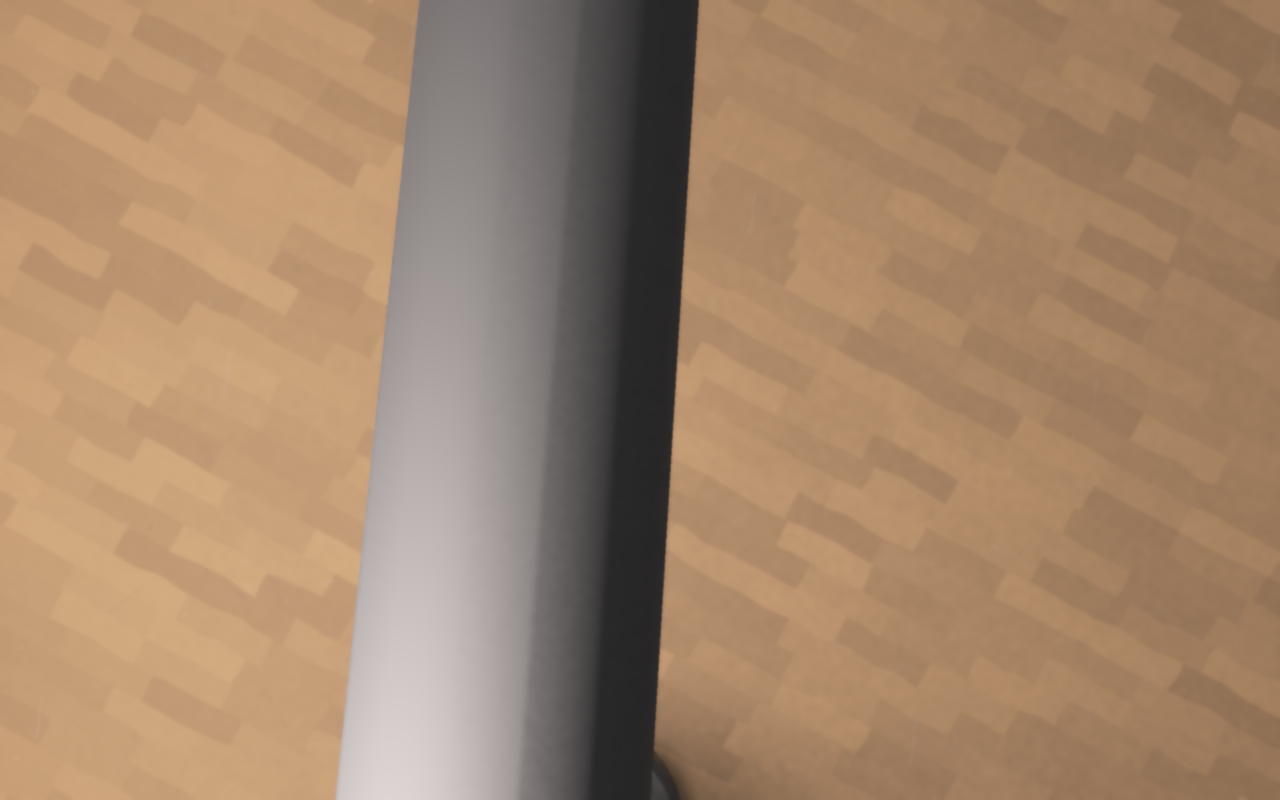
Q: depth of the spot at pixel (953, 361)
No need to be exact.
A: 91 cm
Q: depth of the spot at pixel (132, 19)
No need to be exact.
A: 91 cm
Q: depth of the spot at pixel (701, 467)
No need to be exact.
A: 90 cm
Q: depth of the spot at pixel (545, 144)
No need to be exact.
A: 35 cm
Q: depth of the spot at pixel (675, 796)
No need to be exact.
A: 87 cm
Q: depth of the spot at pixel (19, 139)
No need to be exact.
A: 91 cm
Q: How far is the spot at pixel (394, 118) from where the picture was taken? No need to be exact.
A: 91 cm
Q: Judging from the image, how far is the spot at pixel (132, 19) from the spot at pixel (19, 139)? No need to be exact.
A: 8 cm
